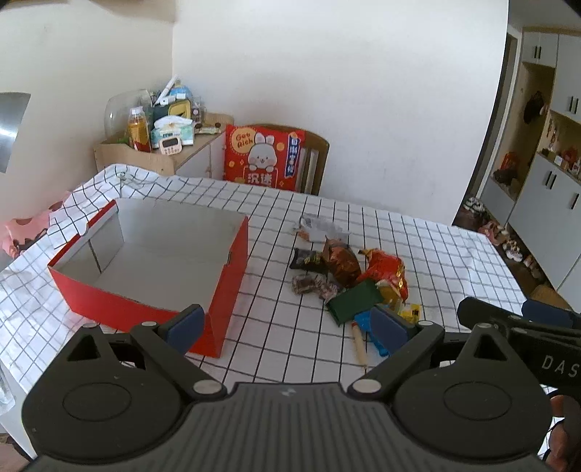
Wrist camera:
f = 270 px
- What is the distance between the camera and the spot at column 211, row 42? In centimetres, please. Digits only.
= 100.5
- From the spot at column 256, row 45, how far is the spot at column 508, row 236? In centimetres, please. Digits only.
= 265.5
- Please report how much more distance separates the camera from the spot at column 445, row 212 than from the spot at column 256, row 45. In centimetres, please. Digits only.
= 36.5
- Does the camera see the spot at column 355, row 338 at a greater distance than the spot at column 130, row 128? Answer yes or no.
= No.
- Say the depth of the spot at column 428, row 333. In centimetres, please. Digits only.
= 8.4
- The spot at column 508, row 236 is how far from the camera? In centimetres, please. Digits only.
= 200.7
- In the actual world, the spot at column 211, row 42 is how far from the spot at column 445, row 212? In centimetres, please. Digits only.
= 154.1
